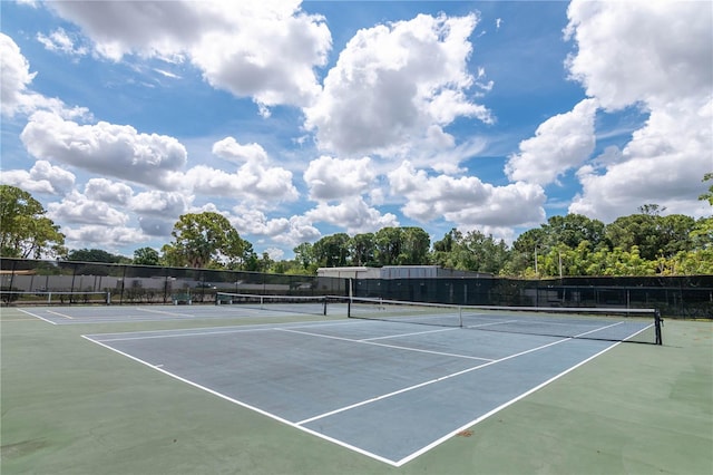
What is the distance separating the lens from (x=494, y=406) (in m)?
5.29

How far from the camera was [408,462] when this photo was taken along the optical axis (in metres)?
3.56

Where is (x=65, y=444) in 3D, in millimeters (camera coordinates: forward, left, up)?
(3768, 2890, -2050)

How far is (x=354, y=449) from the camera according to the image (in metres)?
3.80

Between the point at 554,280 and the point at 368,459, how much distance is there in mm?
33941

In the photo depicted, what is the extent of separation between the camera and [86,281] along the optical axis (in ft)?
80.6

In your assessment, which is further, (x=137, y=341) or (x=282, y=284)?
(x=282, y=284)

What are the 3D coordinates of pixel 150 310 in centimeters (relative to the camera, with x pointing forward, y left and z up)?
(2162, 1170, -416)

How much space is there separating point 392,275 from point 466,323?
39.6m

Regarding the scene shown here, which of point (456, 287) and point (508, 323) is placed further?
point (456, 287)

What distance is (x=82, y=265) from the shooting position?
2422 cm

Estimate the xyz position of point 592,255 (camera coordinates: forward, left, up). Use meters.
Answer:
(44.31, -27.49, -2.14)

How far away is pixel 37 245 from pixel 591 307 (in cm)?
5165

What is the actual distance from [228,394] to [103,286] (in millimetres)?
24660

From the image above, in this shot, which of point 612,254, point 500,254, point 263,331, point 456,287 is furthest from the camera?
point 500,254

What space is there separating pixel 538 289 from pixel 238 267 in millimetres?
49606

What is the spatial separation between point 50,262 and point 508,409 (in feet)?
90.2

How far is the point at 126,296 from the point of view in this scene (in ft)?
85.7

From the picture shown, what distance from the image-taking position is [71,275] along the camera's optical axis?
24.0 metres

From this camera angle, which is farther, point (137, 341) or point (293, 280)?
point (293, 280)

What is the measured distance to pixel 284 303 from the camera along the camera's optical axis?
1304 inches

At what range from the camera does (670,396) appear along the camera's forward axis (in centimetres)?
614

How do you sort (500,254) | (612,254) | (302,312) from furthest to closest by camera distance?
1. (500,254)
2. (612,254)
3. (302,312)
